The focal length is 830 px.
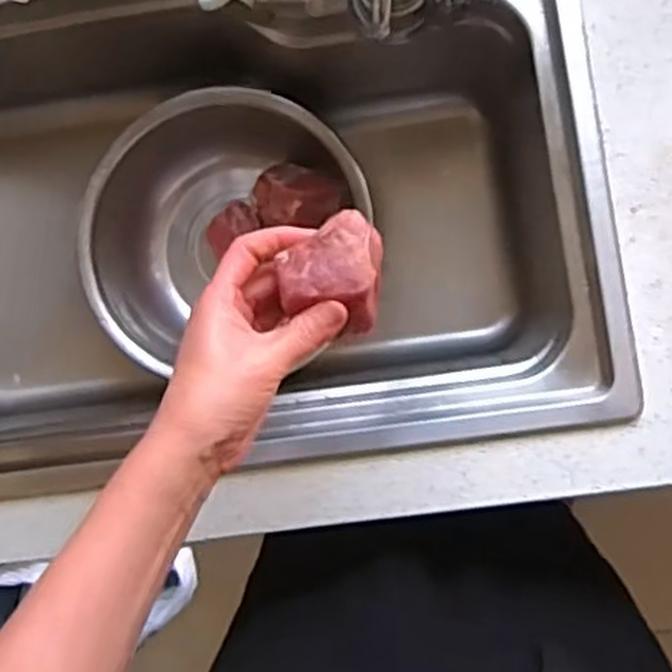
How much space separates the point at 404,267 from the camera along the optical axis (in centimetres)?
93.1

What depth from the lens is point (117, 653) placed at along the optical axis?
1.379ft

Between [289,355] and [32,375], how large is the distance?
21.87 inches

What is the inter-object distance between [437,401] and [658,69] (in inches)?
11.92

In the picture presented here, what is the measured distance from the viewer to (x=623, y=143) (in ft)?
2.04

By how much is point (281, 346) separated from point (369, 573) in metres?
0.25

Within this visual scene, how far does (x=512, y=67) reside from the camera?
721mm

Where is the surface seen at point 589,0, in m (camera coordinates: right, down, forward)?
(0.194, -0.258, 0.622)

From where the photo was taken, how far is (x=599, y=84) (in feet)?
2.04

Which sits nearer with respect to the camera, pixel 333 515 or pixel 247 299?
pixel 247 299

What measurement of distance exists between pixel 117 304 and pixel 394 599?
39.8cm

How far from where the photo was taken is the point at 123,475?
1.389 ft

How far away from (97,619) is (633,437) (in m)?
0.40

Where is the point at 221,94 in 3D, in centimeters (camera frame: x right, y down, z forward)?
(-10.6, -22.6, 76.0)

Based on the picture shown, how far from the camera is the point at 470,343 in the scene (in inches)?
31.59

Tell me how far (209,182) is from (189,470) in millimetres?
495

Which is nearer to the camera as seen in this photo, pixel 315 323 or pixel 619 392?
pixel 315 323

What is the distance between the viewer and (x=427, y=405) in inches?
25.82

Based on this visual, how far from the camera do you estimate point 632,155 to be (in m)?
0.62

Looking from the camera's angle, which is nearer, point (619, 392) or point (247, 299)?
point (247, 299)

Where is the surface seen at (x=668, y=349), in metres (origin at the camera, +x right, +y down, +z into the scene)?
(0.246, 0.008, 0.620)
